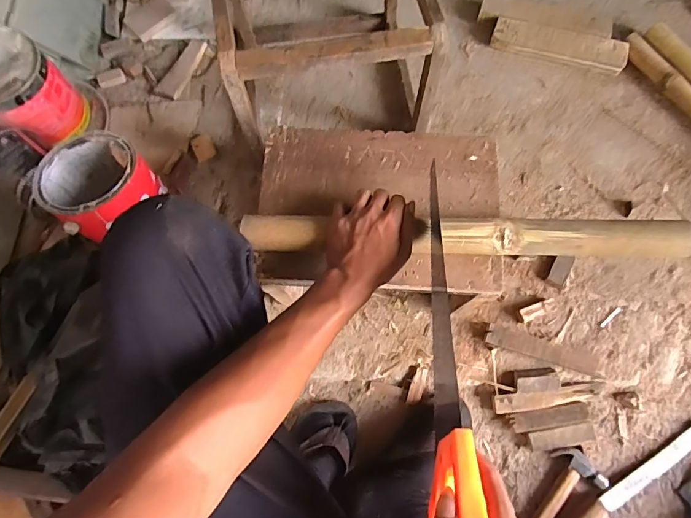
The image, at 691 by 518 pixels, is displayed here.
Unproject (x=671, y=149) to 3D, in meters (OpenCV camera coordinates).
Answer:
(0.631, -0.213, 0.799)

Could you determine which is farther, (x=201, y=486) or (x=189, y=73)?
(x=189, y=73)

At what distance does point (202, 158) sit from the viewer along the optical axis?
828 mm

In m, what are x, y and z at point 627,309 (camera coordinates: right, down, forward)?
(0.491, 0.087, 0.724)

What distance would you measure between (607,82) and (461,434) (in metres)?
0.84

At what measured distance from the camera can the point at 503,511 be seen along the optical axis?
0.32m

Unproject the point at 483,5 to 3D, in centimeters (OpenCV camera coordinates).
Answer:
(29.1, -53.2, 87.5)

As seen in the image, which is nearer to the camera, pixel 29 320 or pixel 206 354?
pixel 206 354

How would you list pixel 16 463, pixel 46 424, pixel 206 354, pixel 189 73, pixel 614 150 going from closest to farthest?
pixel 206 354
pixel 46 424
pixel 16 463
pixel 614 150
pixel 189 73

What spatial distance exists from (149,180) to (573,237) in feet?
2.01

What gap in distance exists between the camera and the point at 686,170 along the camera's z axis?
0.79 metres

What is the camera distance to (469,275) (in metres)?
0.54

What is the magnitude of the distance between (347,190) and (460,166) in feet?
0.52

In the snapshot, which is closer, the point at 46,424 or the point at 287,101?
the point at 46,424

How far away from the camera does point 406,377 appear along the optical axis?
28.72 inches

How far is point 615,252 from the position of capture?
0.50 m

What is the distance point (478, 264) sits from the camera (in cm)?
54.0

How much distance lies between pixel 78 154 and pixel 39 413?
39.4 centimetres

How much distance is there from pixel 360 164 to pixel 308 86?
37.9 centimetres

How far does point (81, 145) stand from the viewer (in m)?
0.69

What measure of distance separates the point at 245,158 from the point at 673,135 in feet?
2.76

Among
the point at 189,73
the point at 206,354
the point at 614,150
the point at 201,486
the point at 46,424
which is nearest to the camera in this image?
the point at 201,486

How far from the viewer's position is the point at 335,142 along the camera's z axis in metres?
0.60
